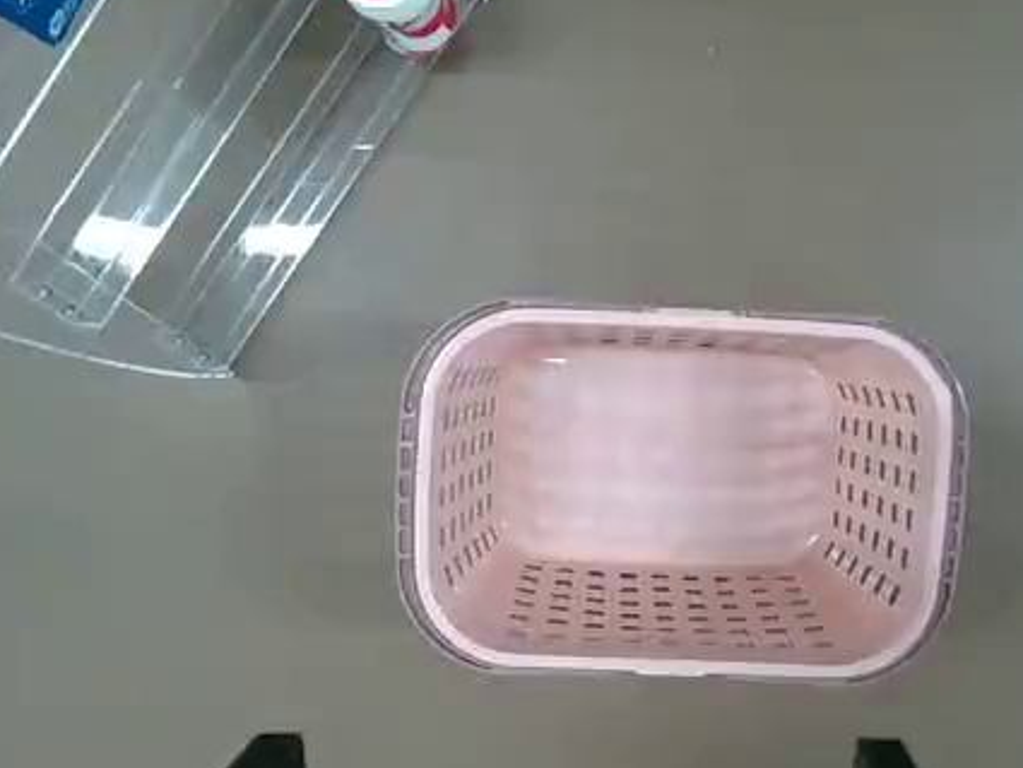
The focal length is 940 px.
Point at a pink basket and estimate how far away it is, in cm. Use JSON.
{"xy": [675, 494], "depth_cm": 66.8}
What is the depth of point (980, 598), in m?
0.688
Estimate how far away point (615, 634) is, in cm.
54.7
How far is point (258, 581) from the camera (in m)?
0.671
